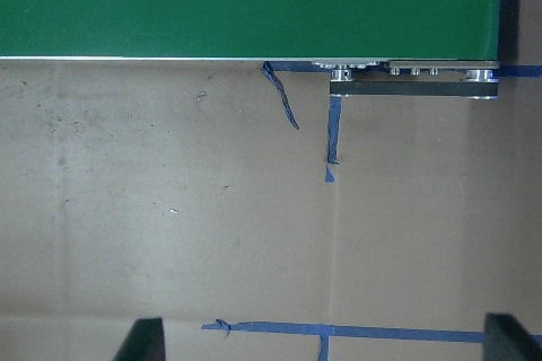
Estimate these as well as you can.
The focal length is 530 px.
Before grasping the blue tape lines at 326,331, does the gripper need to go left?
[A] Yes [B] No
B
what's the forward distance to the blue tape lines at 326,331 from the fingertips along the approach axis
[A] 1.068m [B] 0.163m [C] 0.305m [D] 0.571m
C
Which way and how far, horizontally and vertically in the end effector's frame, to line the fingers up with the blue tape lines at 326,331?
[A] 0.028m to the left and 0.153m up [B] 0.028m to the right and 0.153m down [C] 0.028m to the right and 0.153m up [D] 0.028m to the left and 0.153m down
B
